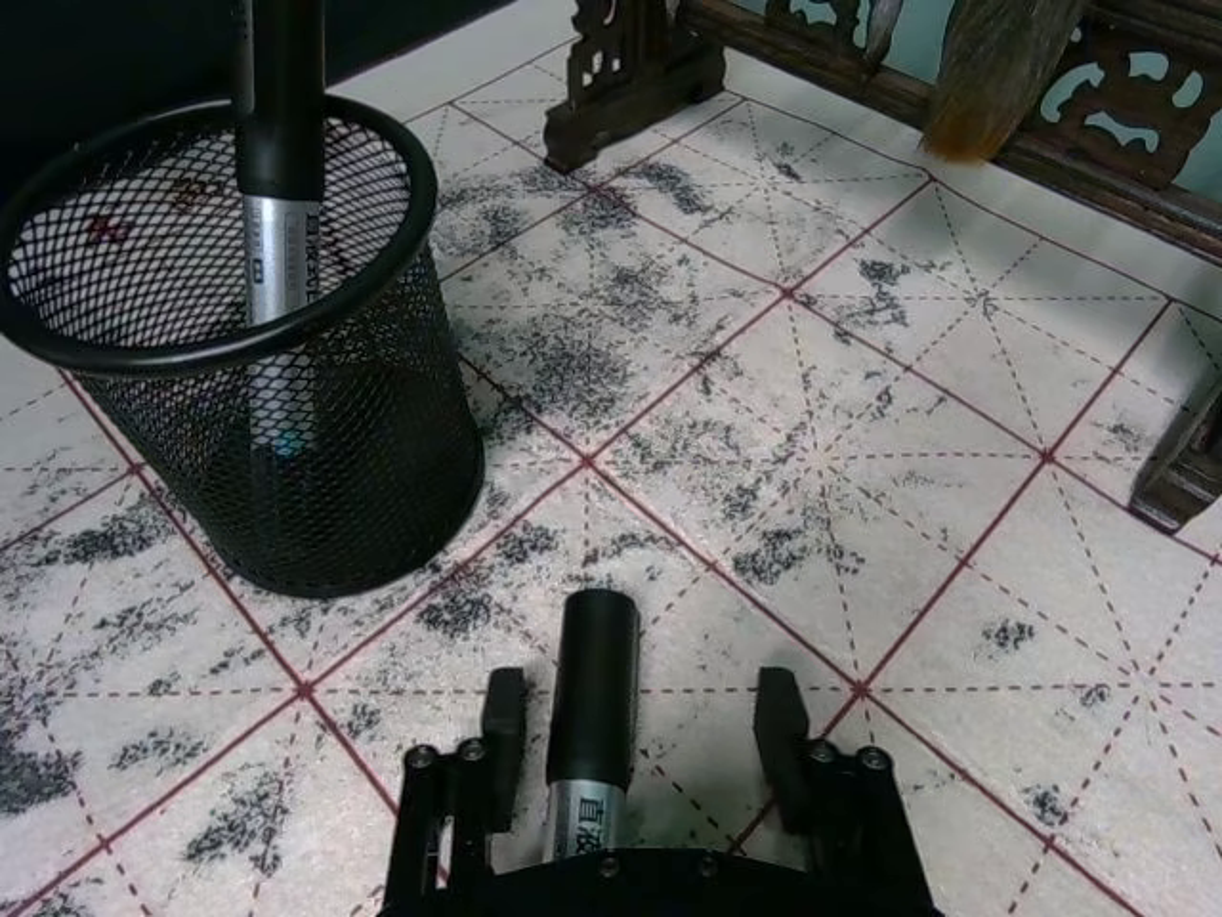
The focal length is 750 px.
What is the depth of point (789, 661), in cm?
19.2
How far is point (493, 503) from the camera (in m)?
0.220
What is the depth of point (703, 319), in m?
0.263
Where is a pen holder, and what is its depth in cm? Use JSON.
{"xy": [346, 461], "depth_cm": 16.6}
